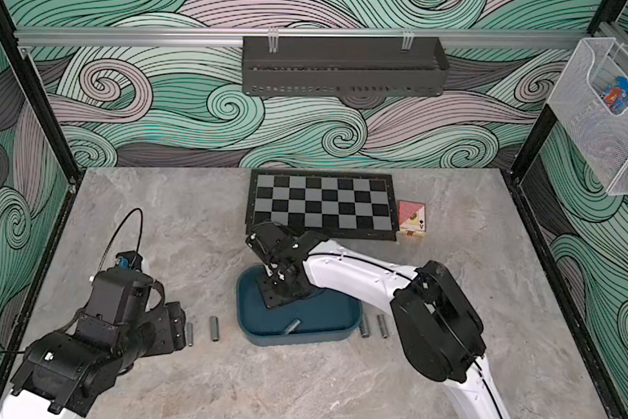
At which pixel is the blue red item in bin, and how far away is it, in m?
(621, 91), 0.845 m
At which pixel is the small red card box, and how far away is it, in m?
(411, 215), 1.119 m
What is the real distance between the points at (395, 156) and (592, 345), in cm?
60.7
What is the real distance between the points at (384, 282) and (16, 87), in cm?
89.1
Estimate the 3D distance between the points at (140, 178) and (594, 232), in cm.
106.2
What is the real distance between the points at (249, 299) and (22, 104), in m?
0.67
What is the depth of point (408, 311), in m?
0.56
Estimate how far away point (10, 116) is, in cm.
100.4
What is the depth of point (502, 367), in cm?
90.1
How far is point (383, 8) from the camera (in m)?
0.94
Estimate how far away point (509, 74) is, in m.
1.06
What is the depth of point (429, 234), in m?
1.11
